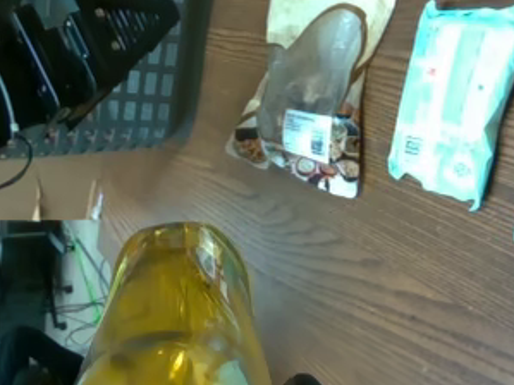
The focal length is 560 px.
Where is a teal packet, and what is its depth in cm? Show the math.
Pixel: (470, 43)
Opposite edges: (426, 189), (482, 8)
Size in pixels = √((482 - 426)² + (189 - 8)²) = 189 px
Actual size ≈ 12.4 cm
Depth = focal length × actual size / size in pixels = 560 × 12.4 / 189 = 36.7 cm
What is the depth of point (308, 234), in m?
0.53
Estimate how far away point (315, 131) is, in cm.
46.8
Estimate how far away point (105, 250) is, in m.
1.01
